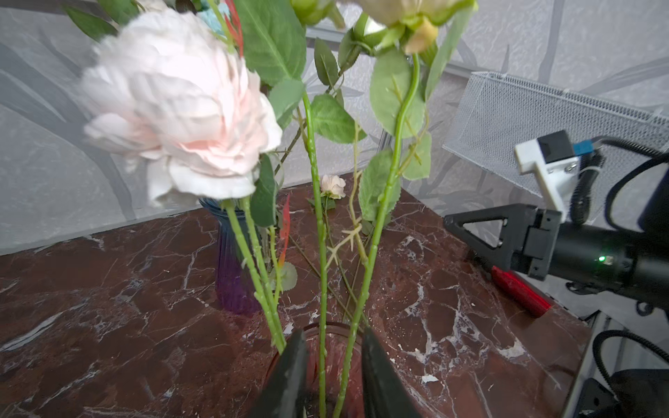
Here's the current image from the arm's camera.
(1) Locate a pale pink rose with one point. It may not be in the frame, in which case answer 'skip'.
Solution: (177,105)
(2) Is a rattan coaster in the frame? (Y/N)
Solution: N.
